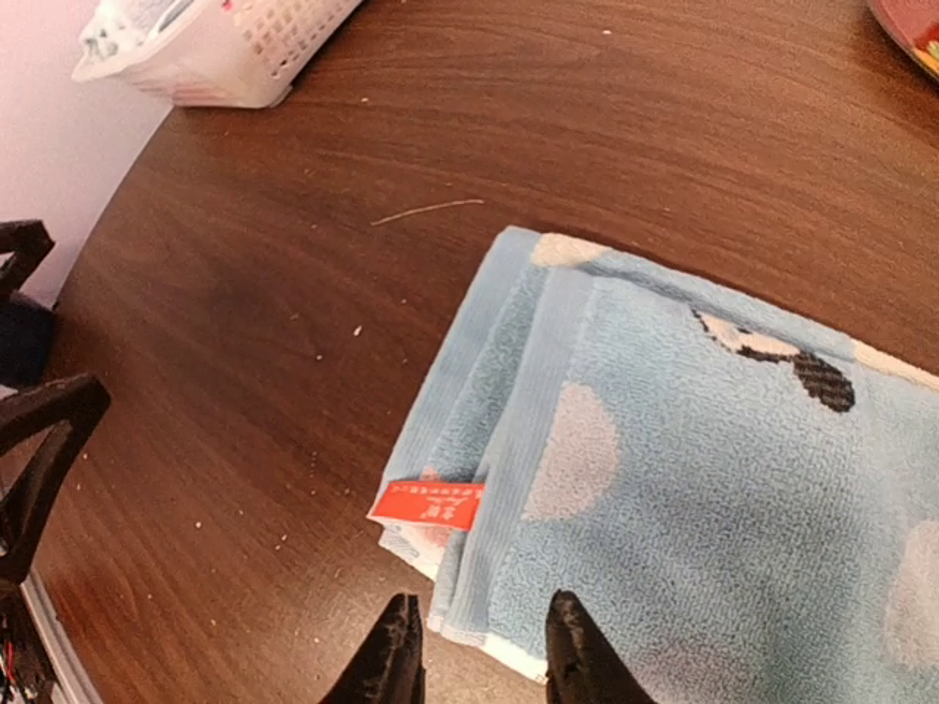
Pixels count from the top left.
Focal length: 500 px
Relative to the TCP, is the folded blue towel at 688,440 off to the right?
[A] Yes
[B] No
[A] Yes
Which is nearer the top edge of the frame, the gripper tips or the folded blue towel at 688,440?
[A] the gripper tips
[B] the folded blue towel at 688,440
[B] the folded blue towel at 688,440
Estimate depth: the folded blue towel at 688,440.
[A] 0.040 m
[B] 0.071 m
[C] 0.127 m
[C] 0.127 m
